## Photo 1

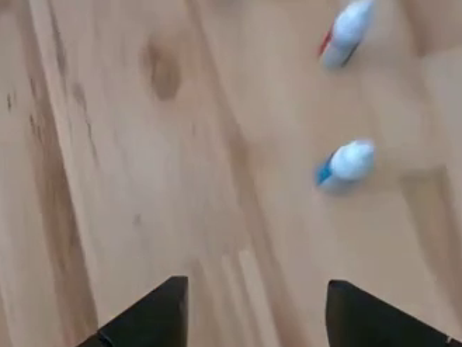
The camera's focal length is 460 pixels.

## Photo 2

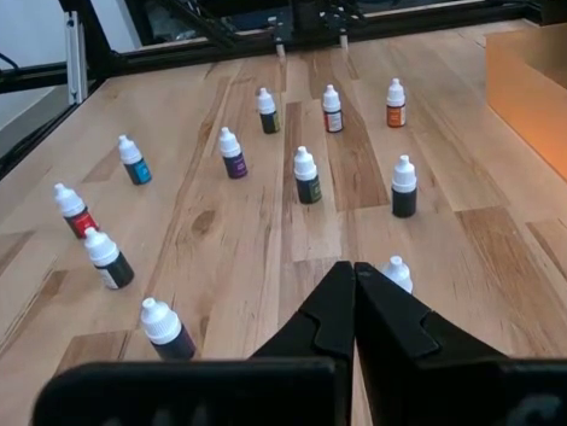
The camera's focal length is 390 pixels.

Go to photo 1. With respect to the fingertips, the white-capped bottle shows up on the right side of the frame.
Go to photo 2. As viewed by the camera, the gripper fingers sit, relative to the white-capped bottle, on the right.
